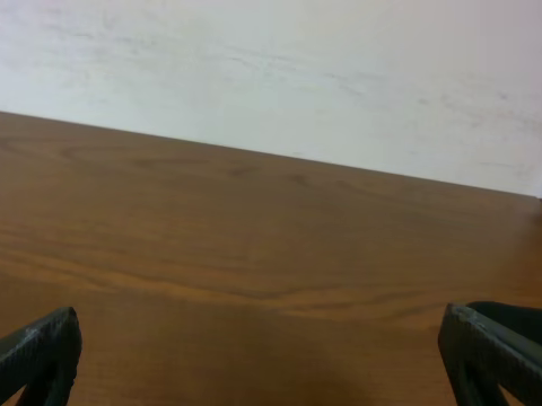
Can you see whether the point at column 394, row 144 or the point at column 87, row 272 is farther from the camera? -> point at column 394, row 144
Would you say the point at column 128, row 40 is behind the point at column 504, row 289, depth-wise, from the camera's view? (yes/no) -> Yes
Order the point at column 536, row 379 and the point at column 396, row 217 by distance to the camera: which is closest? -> point at column 536, row 379
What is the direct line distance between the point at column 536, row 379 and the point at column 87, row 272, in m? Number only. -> 0.333
